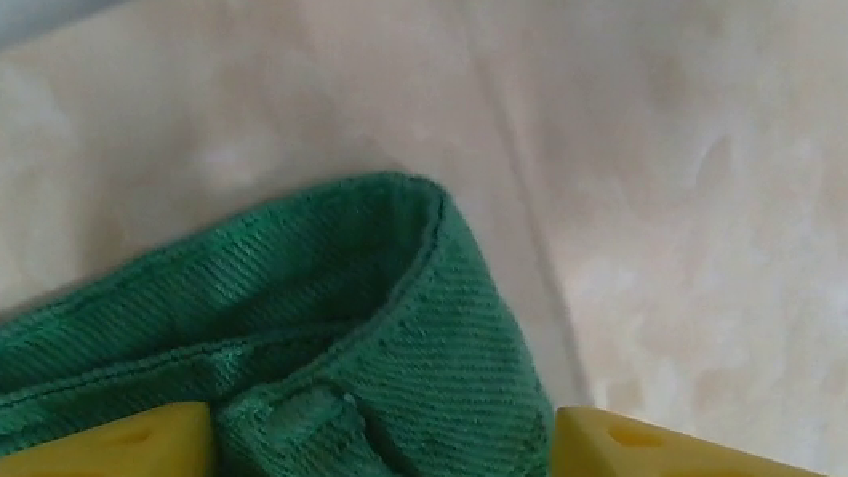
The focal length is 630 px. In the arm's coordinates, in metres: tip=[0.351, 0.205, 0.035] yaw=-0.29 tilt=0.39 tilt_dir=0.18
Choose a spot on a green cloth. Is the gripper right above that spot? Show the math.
Green cloth: pixel (341, 327)
Going straight down, the gripper lands at: (383, 435)
Offset right in the image ~ -0.003 m
Offset up in the image ~ 0.013 m
Image right, in the arm's axes = (cos(yaw), sin(yaw)) = (cos(-0.29), sin(-0.29)) = (0.958, -0.286)
Image up, in the arm's axes = (-sin(yaw), cos(yaw)) = (0.286, 0.958)
Move = offset right * image right + offset up * image up = -0.003 * (0.958, -0.286) + 0.013 * (0.286, 0.958) = (0.001, 0.013) m
Goal = tip + move = (0.351, 0.205) + (0.001, 0.013) = (0.352, 0.218) m
Length of the move = sqrt(0.001**2 + 0.013**2) = 0.013 m
Lined up (within 0.02 m)? 0.013 < 0.02, so yes
